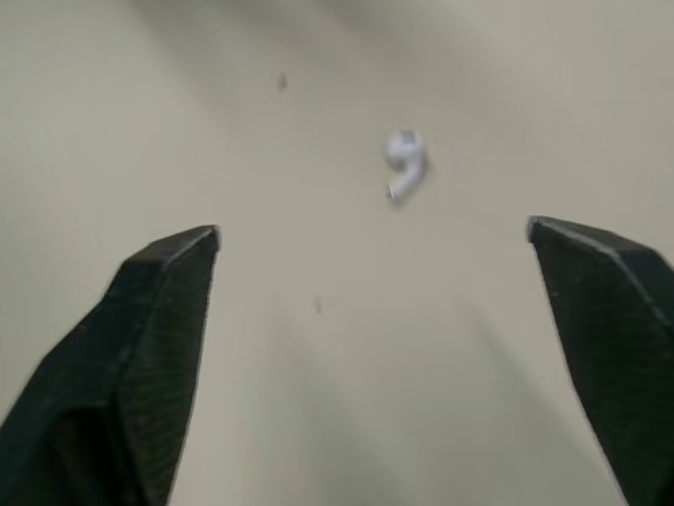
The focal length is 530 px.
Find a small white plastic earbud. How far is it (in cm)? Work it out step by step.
Pixel: (405, 149)
Endpoints: (393, 167), (427, 166)
Size in the image = sqrt((427 - 393)^2 + (167 - 166)^2) = 34 px
True size: about 1.5 cm
Distance = focal length * true size / size in the image = 530 * 1.5 / 34 = 23.4 cm
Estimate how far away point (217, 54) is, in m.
0.26
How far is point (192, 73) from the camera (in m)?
0.26
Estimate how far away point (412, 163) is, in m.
0.23
